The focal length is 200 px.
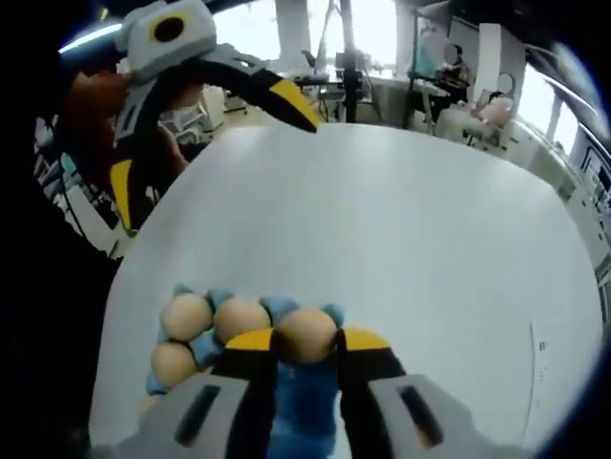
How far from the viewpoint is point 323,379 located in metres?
0.105

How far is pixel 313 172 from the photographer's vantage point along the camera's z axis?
28.6 cm

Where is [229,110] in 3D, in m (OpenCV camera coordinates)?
(-1.586, -2.530, 3.274)

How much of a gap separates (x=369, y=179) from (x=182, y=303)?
0.268 meters

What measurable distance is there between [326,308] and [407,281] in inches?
3.48

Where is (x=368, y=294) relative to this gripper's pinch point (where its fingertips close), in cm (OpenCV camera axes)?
(4.2, -0.4, 3.9)

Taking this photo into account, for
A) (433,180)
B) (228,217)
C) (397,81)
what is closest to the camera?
(228,217)

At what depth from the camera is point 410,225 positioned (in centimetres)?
21.3

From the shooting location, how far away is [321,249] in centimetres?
20.0

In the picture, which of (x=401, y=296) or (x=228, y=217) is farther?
(x=228, y=217)

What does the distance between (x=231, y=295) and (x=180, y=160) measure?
716 mm

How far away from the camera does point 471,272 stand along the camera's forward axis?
16.6 centimetres

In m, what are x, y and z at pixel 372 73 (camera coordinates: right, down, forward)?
(0.647, -1.619, 1.441)

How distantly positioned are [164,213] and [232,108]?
406.5cm

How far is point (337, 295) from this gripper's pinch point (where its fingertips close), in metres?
0.043

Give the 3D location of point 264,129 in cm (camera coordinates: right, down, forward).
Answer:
(-10.3, -25.3, 42.6)

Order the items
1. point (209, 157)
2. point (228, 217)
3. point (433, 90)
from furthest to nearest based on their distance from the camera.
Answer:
point (433, 90) > point (209, 157) > point (228, 217)

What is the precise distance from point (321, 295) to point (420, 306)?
0.302 ft

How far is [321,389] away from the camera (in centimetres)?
10.1

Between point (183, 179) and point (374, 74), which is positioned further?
point (374, 74)

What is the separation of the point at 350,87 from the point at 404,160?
36.7 cm

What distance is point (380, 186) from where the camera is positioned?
0.847 ft

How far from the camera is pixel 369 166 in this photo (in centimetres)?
29.1

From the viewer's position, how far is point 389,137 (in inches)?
14.50

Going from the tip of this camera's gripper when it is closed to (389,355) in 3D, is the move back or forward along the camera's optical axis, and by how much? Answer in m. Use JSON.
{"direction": "back", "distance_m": 0.059}

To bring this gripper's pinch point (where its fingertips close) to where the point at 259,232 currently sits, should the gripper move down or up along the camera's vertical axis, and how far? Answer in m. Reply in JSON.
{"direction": "up", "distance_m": 0.058}
